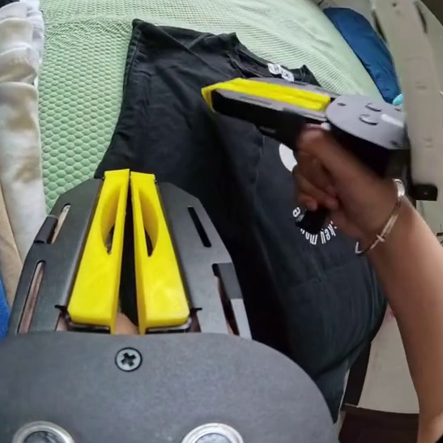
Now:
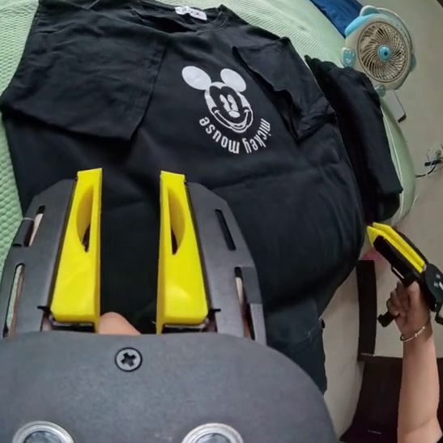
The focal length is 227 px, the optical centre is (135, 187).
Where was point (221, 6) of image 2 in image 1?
[303, 67]
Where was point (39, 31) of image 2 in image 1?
[140, 71]
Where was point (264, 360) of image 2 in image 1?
on the gripper
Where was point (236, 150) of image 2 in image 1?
[315, 238]
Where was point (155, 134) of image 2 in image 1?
[260, 224]
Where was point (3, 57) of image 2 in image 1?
[96, 92]
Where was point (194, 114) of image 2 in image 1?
[290, 200]
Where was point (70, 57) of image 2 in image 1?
[180, 114]
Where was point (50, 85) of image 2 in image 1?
[161, 150]
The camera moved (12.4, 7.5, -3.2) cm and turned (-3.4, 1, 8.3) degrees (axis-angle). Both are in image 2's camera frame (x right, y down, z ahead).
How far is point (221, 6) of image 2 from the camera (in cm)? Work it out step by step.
Same point in image 1: (303, 67)
Lens distortion: too large to triangulate
Depth ~ 39.0 cm
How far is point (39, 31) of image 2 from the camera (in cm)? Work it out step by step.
Same point in image 1: (140, 71)
Lens distortion: too large to triangulate
Depth ~ 27.4 cm
